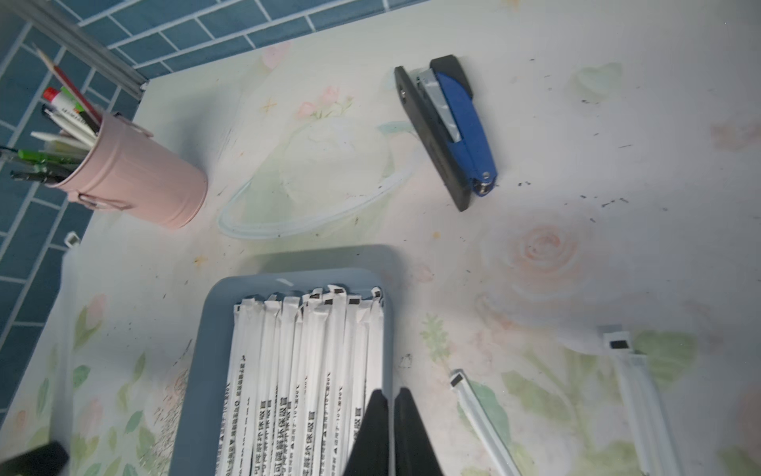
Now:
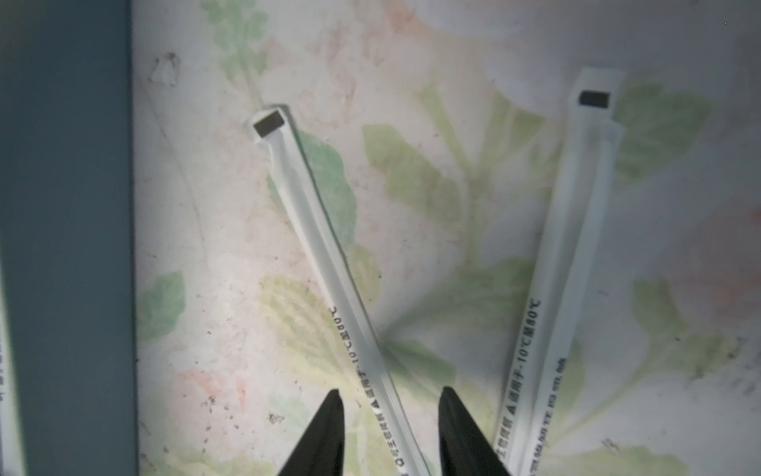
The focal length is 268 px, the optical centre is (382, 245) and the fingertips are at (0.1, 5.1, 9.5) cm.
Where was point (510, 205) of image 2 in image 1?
[598, 406]
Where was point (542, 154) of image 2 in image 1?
[604, 374]
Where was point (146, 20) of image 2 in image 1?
[398, 342]
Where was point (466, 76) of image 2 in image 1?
[546, 342]
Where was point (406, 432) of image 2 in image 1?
out of view
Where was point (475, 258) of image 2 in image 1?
[590, 444]
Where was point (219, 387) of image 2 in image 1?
out of view
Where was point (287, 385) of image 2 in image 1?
out of view
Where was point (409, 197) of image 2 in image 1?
[536, 408]
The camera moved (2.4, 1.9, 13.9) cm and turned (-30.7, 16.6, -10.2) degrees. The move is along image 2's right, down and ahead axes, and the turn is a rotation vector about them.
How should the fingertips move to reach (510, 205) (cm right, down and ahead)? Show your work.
In image 1: (598, 406)
Lens distortion: small, but non-square pixels can throw off triangulation
Depth: about 10.0 cm
Right of the camera = (x - centre x) * depth / focal length = (510 - 382) * 10.0 / 268 = 4.8 cm
Down from the camera = (y - centre y) * depth / focal length = (205 - 245) * 10.0 / 268 = -1.5 cm
From the fingertips = (right, down, depth) - fingertips = (4.8, -1.5, 10.0) - (0.1, 5.1, 9.5) = (4.7, -6.6, 0.5) cm
Is that point where the fingertips would close? no
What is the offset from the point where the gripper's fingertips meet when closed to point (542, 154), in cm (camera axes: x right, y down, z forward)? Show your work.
In image 1: (604, 374)
Lens distortion: small, but non-square pixels can throw off triangulation
Depth: about 9.7 cm
Right of the camera: about 5.8 cm
Down from the camera: about -3.1 cm
From the fingertips = (right, down, depth) - fingertips = (5.8, -3.1, 9.7) - (0.1, 5.1, 9.5) = (5.7, -8.2, 0.2) cm
Is that point where the fingertips would close? no
